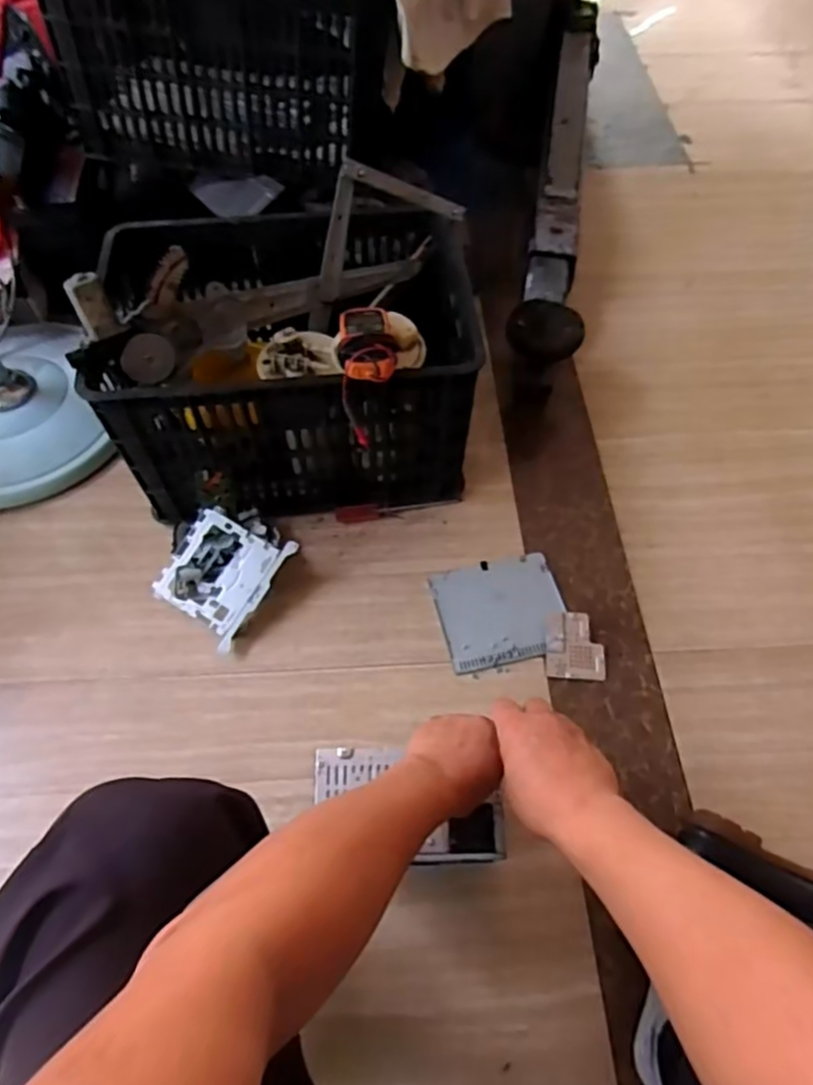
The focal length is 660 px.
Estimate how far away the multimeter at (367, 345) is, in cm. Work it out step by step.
Opposite edges: (368, 306), (368, 382)
Actual size across the view ≈ 9.3 cm
Size in the image = 382 - 306 = 76 px
Distance = focal length × actual size / size in the image = 660 × 9.3 / 76 = 80.8 cm
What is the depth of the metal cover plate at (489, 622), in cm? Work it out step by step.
Opposite edges: (441, 630), (562, 600)
Actual size across the view ≈ 18.0 cm
Size in the image = √((562 - 441)² + (630 - 600)²) = 125 px
Distance = focal length × actual size / size in the image = 660 × 18.0 / 125 = 95.0 cm
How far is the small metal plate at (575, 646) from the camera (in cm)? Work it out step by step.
Opposite edges: (575, 612), (575, 680)
Actual size across the view ≈ 9.5 cm
Size in the image = 680 - 612 = 68 px
Distance = focal length × actual size / size in the image = 660 × 9.5 / 68 = 92.2 cm
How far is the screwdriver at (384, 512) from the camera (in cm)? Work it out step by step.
Opposite edges: (334, 514), (460, 502)
Actual size across the view ≈ 20.1 cm
Size in the image = √((460 - 334)² + (514 - 502)²) = 127 px
Distance = focal length × actual size / size in the image = 660 × 20.1 / 127 = 104.5 cm
